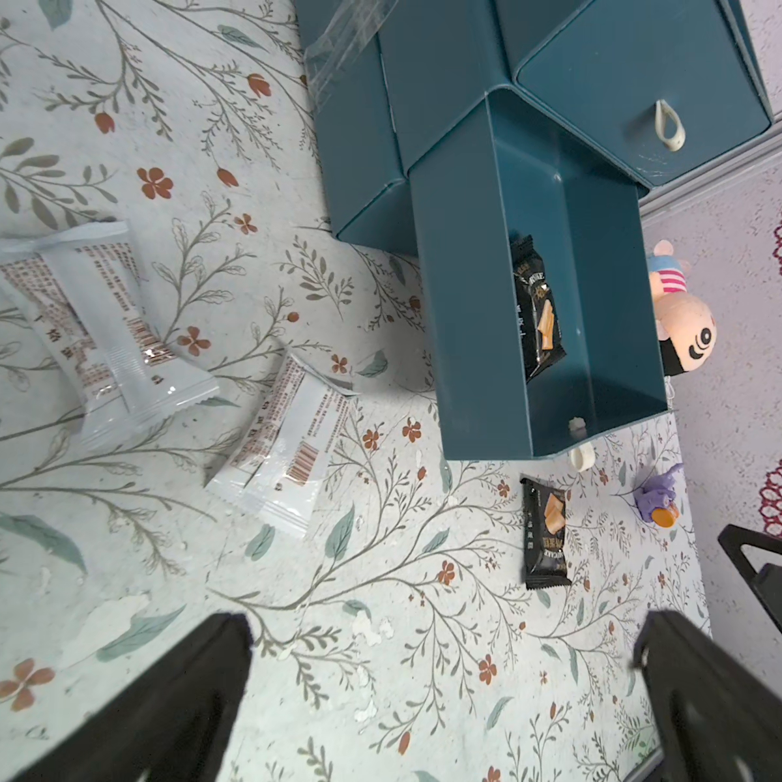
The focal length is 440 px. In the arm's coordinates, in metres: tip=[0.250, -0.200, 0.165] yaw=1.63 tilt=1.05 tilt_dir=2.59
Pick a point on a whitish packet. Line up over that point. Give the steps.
Whitish packet: pixel (67, 275)
Going straight down, the gripper lands at: (215, 587)
Gap right in the image ~ -0.077 m
Gap up in the image ~ 0.114 m
Image right, in the arm's axes = (cos(yaw), sin(yaw)) = (cos(1.63), sin(1.63)) = (-0.059, 0.998)
Image up, in the arm's axes = (-sin(yaw), cos(yaw)) = (-0.998, -0.059)
Move = gap right * image right + gap up * image up = -0.077 * (-0.059, 0.998) + 0.114 * (-0.998, -0.059) = (-0.109, -0.084) m
New position = tip + move = (0.250, -0.200) + (-0.109, -0.084) = (0.141, -0.284) m
Distance to move = sqrt((-0.109)**2 + (-0.084)**2) = 0.138 m
Lined up before moving (within 0.02 m)? 0.138 >= 0.02, so no
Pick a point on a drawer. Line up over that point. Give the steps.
Drawer: pixel (528, 167)
Going straight down, the gripper lands at: (215, 587)
Gap right in the image ~ 0.147 m
Gap up in the image ~ 0.266 m
Image right, in the arm's axes = (cos(yaw), sin(yaw)) = (cos(1.63), sin(1.63)) = (-0.059, 0.998)
Image up, in the arm's axes = (-sin(yaw), cos(yaw)) = (-0.998, -0.059)
Move = gap right * image right + gap up * image up = 0.147 * (-0.059, 0.998) + 0.266 * (-0.998, -0.059) = (-0.274, 0.131) m
New position = tip + move = (0.250, -0.200) + (-0.274, 0.131) = (-0.024, -0.069) m
Distance to move = sqrt((-0.274)**2 + 0.131**2) = 0.304 m
Lined up before moving (within 0.02 m)? 0.304 >= 0.02, so no
